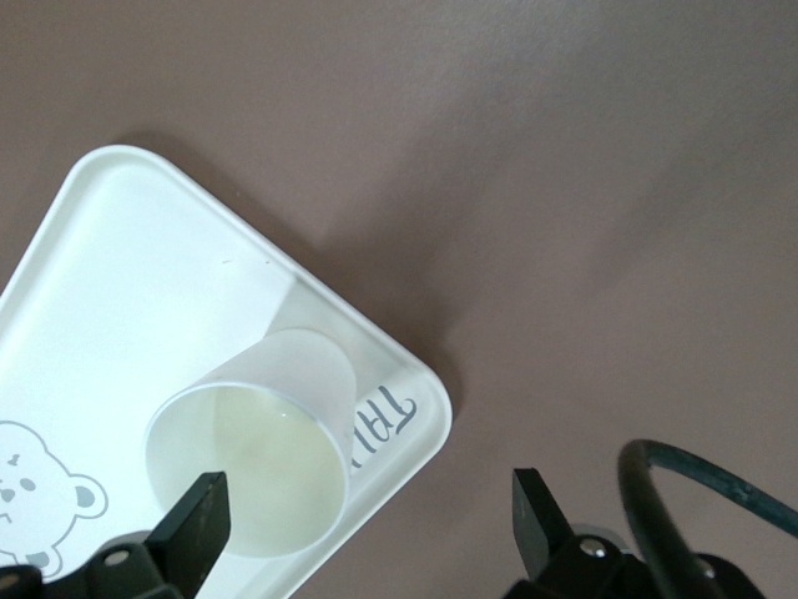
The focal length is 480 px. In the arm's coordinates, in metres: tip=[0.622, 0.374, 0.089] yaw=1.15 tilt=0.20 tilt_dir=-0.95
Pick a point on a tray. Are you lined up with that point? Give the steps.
Tray: pixel (142, 283)
Spot straight below the gripper: (395, 370)
Gap right in the picture ≈ -0.129 m
Gap up in the picture ≈ 0.045 m
Picture right, in the arm's axes = (cos(yaw), sin(yaw)) = (cos(1.15), sin(1.15)) = (0.408, 0.913)
Picture up, in the arm's axes = (-sin(yaw), cos(yaw)) = (-0.913, 0.408)
Move = gap right × picture right + gap up × picture up = -0.129 × (0.408, 0.913) + 0.045 × (-0.913, 0.408) = (-0.094, -0.099) m
Target = tip + move = (0.622, 0.374) + (-0.094, -0.099) = (0.528, 0.275) m
Distance to move = √((-0.094)² + (-0.099)²) = 0.137 m
Lined up (within 0.02 m)? 0.137 ≥ 0.02, so no
